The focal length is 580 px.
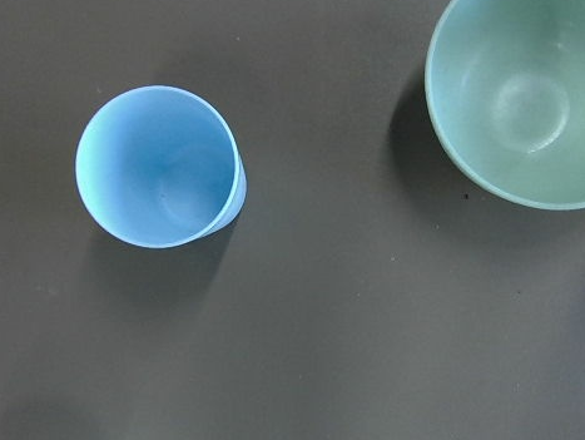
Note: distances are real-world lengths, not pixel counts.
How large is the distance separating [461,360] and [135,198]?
21.1 cm

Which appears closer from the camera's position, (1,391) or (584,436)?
(584,436)

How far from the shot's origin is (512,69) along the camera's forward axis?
0.339 m

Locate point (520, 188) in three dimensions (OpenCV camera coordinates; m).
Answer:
(0.125, -0.017, 0.310)

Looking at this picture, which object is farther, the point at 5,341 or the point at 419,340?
the point at 5,341

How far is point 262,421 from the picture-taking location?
34.6 cm

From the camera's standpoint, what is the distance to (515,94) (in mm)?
339

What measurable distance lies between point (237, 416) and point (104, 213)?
0.484 ft

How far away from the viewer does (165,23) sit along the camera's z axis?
36.9cm

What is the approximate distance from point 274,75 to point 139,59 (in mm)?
85

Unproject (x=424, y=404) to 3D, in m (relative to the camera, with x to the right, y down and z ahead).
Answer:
(0.078, 0.110, 0.338)

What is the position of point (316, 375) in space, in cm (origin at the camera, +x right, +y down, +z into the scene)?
(1.4, 9.4, 34.5)

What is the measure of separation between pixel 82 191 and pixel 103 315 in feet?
0.357

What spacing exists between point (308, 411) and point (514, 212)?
0.172m

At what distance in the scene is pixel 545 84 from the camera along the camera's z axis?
338 millimetres

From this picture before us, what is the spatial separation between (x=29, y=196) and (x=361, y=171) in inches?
8.07

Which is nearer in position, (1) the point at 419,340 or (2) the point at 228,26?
(1) the point at 419,340

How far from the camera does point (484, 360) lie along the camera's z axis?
1.105 feet

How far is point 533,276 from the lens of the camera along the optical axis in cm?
33.8

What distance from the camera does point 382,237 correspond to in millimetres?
347

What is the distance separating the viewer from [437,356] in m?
0.339
